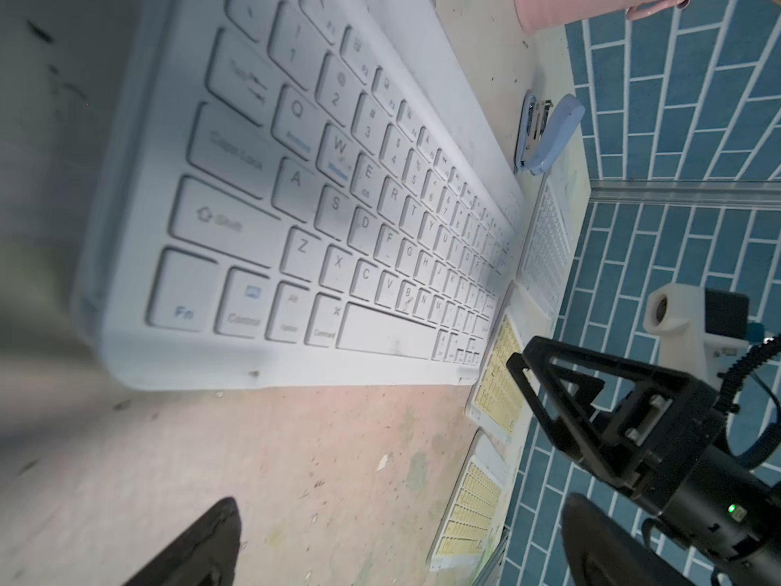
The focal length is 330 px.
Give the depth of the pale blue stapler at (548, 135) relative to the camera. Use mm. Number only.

275

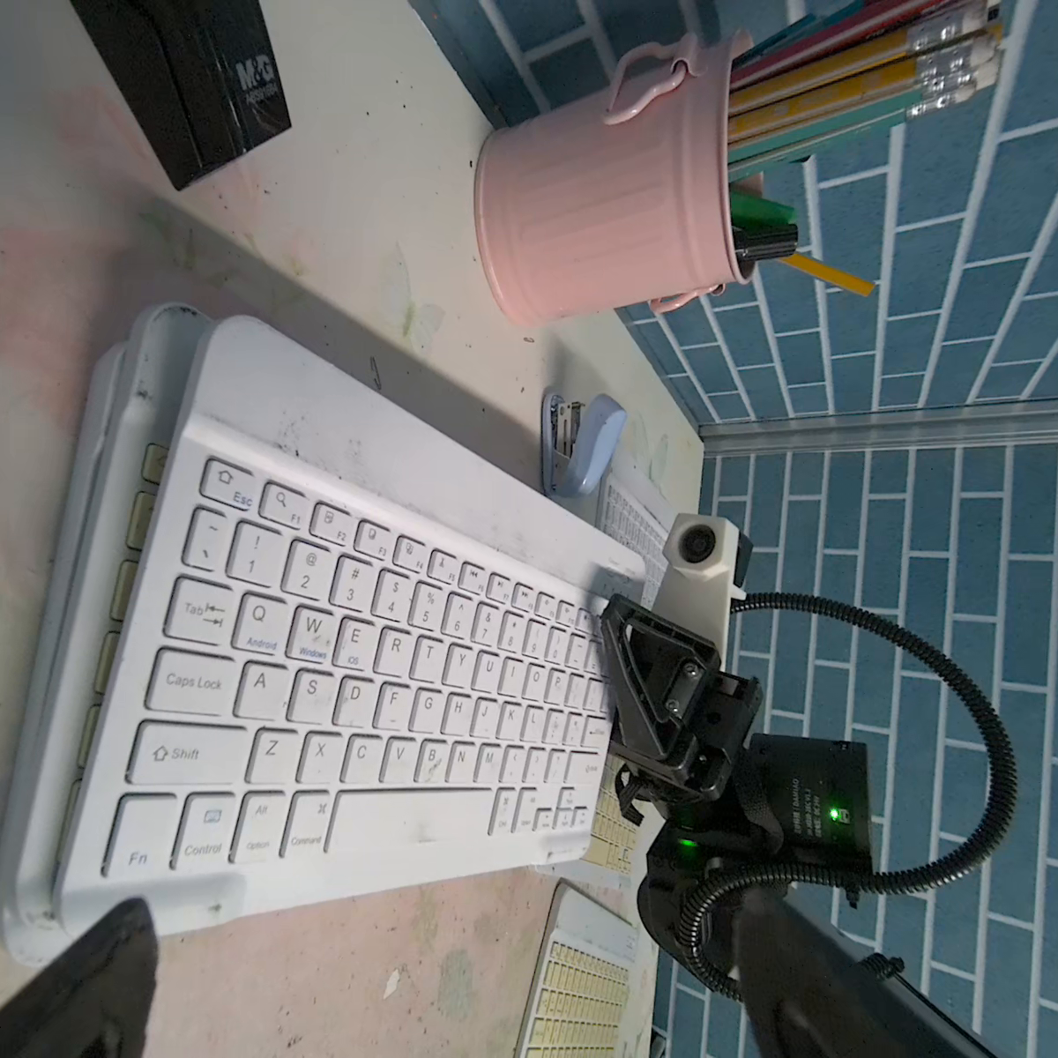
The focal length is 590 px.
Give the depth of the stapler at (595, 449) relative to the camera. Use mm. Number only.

350

